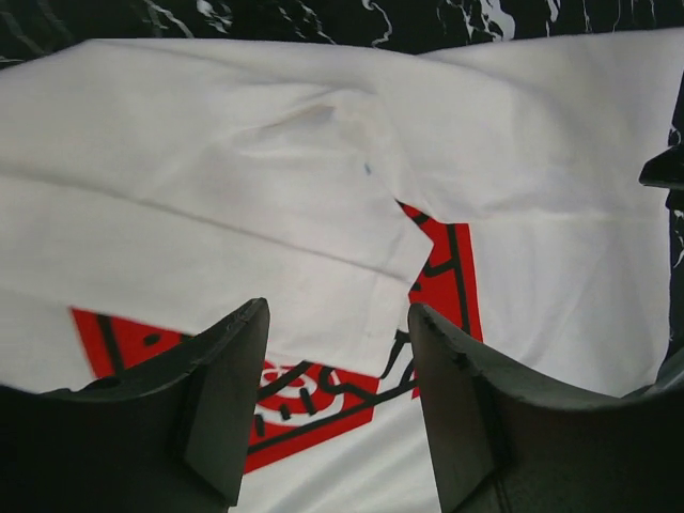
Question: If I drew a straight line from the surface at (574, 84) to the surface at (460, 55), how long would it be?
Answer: 106mm

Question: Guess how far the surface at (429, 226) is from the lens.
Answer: 290mm

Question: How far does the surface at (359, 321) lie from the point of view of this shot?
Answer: 282mm

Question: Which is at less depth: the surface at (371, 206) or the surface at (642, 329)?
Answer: the surface at (371, 206)

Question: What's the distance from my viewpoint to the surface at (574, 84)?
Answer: 316mm

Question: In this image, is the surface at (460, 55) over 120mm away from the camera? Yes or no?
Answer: yes

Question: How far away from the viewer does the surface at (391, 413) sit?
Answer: 307mm

